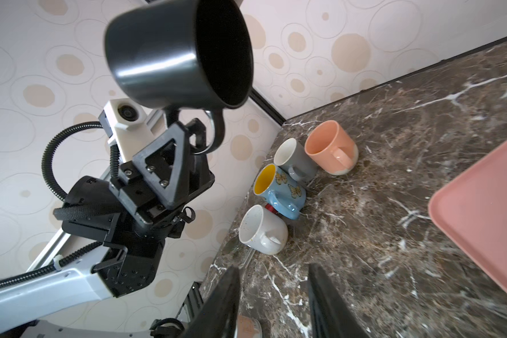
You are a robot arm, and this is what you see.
How far in front of the tool tip does the speckled mug at <263, 229> sit along the tool axis, ignoring sideways offset?
roughly 25.3 centimeters

Along the viewing direction, how far away is the peach mug at <330, 148>?
roughly 38.1 centimeters

Forward gap along the approach axis between gripper tips and the blue mug at <280, 191>?
roughly 30.8 centimeters

quick check: the blue mug at <280, 191> left or right of the tool tip
right

In image terms, is the peach mug at <330, 148> left of the end effector?
no

If the gripper were to line up with the speckled mug at <263, 229>, would it shift left or right?
left

